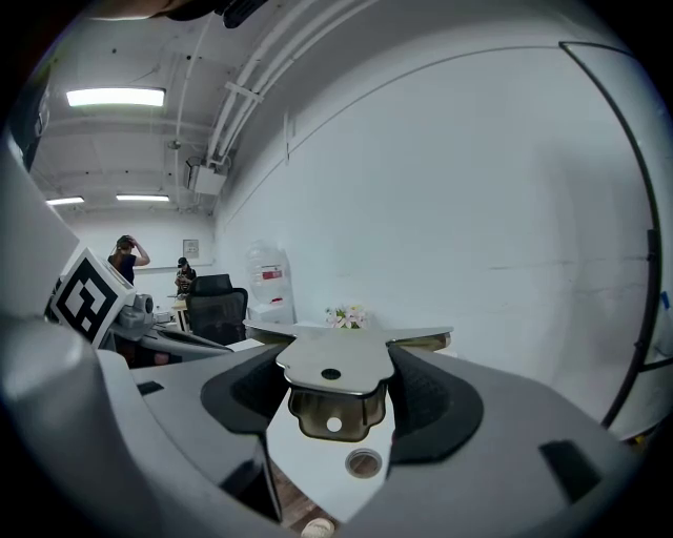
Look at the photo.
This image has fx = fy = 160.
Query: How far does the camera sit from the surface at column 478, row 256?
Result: Somewhere near 46.6 cm.
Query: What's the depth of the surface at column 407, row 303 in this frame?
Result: 65.9 cm, roughly.
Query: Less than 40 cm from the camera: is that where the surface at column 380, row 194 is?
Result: Nope.
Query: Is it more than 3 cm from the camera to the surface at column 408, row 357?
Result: Yep.
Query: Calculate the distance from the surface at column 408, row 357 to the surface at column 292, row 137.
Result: Roughly 174.8 cm in a straight line.
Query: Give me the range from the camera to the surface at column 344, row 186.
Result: It's 85.5 cm away.
